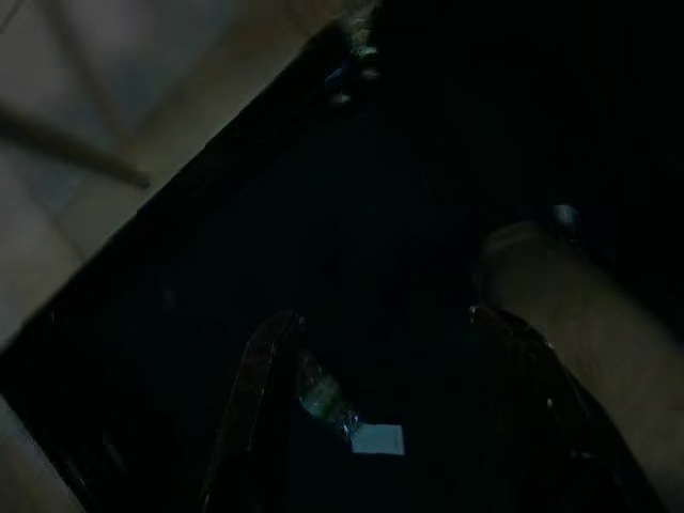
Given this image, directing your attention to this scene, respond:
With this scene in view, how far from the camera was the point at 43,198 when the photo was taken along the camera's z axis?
79.5 cm

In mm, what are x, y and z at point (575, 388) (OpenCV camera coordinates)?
(40, 23, 77)

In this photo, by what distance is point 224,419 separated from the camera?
7.2 cm

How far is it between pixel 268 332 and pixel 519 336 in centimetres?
5.2

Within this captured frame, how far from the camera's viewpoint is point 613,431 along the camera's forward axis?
7.1cm

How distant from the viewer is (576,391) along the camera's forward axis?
0.076 metres

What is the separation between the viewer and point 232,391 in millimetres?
77

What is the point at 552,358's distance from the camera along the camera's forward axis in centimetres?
8.3

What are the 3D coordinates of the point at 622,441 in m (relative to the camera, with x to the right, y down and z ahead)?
(0.043, 0.029, 0.069)

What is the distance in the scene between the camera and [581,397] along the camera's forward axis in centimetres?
7.6

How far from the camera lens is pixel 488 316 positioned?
10.2 centimetres

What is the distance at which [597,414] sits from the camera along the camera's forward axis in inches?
2.88

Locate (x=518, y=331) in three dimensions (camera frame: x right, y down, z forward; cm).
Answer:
(3.5, 1.5, 9.1)
